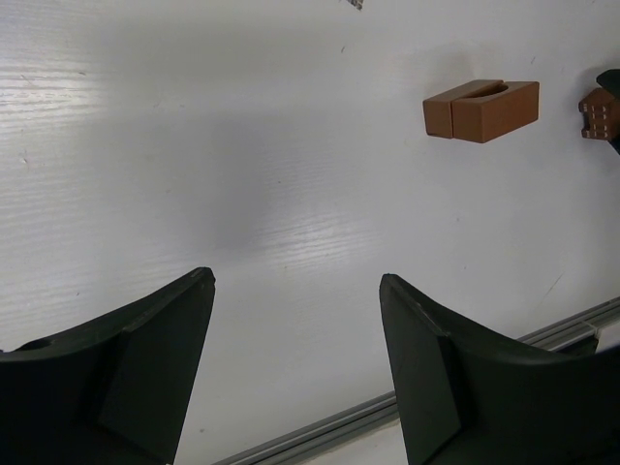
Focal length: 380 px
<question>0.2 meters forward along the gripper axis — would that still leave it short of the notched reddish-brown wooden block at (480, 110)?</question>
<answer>no</answer>
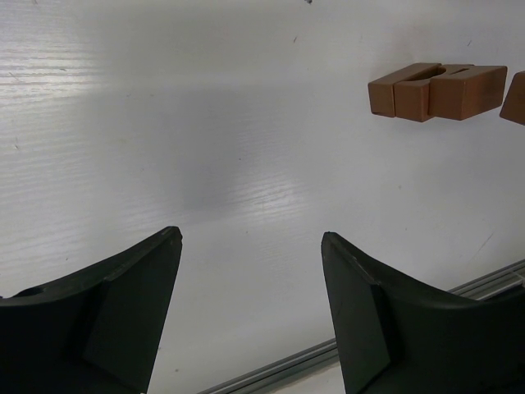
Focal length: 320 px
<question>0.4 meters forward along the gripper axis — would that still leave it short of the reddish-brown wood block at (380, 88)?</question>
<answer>no</answer>
